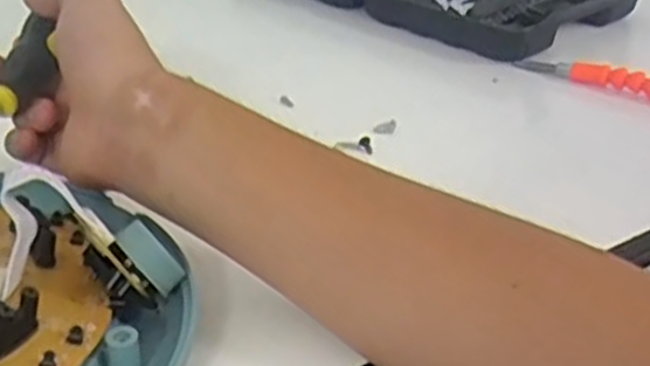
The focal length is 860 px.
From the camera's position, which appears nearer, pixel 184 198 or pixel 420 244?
pixel 420 244

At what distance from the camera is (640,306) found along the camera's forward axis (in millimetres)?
321

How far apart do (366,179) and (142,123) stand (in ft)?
0.33

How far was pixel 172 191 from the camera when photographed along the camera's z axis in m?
0.37

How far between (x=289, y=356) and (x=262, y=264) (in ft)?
0.13

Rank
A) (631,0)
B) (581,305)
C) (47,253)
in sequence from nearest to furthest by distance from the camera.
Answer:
(581,305) → (47,253) → (631,0)

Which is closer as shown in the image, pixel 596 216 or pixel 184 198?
pixel 184 198

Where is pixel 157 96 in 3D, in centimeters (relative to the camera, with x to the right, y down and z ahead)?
(-7.3, -3.7, 37.5)

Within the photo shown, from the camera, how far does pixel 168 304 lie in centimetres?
36.8

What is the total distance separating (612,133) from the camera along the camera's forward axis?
62.3cm

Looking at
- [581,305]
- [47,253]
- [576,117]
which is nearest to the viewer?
[581,305]

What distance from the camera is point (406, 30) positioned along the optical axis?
701 mm

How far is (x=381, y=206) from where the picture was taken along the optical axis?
0.34 metres

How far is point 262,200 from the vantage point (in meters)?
0.35

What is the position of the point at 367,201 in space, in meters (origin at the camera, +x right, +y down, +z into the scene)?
(0.017, 0.008, 0.338)

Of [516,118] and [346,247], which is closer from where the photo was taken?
[346,247]

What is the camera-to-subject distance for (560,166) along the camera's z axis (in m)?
0.66

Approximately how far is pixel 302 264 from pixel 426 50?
0.35 meters

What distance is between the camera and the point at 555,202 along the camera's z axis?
26.98 inches

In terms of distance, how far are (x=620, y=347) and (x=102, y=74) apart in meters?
0.24

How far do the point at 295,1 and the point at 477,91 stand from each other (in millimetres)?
200

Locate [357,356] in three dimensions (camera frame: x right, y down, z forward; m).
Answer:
(0.013, 0.072, 0.354)

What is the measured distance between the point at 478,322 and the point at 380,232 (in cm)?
5.1
